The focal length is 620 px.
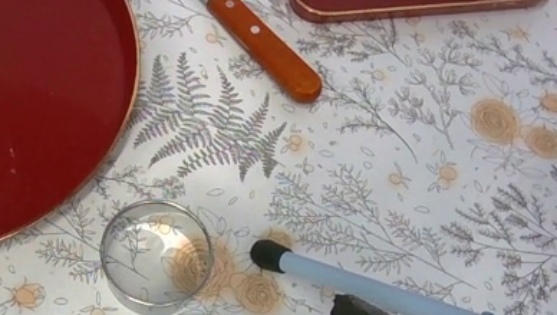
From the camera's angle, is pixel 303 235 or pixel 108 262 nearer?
pixel 108 262

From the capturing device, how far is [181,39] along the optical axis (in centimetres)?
49.5

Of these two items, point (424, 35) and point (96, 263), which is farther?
point (424, 35)

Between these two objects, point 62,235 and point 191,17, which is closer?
point 62,235

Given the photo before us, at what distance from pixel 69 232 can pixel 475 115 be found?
1.073 ft

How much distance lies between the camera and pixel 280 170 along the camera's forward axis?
46.5cm

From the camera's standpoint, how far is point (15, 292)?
37.5 cm

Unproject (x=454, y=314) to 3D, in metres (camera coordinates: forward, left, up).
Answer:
(0.328, -0.087, -0.079)

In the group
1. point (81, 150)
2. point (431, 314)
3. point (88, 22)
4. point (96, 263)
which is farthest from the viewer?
point (88, 22)

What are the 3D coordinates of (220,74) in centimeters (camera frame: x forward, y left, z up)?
(48.9, 4.6, 6.3)

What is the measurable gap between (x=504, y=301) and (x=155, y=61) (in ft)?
1.006

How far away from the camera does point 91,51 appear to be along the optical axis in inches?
18.37

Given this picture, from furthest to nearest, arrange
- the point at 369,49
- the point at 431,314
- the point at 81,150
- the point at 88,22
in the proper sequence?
the point at 369,49 > the point at 88,22 > the point at 81,150 > the point at 431,314

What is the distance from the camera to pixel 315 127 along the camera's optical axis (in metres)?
0.488

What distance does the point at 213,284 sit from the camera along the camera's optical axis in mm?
413

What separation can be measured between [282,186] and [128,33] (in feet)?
0.527

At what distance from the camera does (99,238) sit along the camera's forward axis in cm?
40.6

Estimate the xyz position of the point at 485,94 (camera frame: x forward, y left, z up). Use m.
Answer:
(0.541, -0.160, 0.048)

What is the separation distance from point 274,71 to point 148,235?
0.521ft

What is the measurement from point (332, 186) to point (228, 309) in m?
0.122

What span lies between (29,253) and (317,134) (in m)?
0.230

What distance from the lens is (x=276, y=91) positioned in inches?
19.46

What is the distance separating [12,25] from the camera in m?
0.459
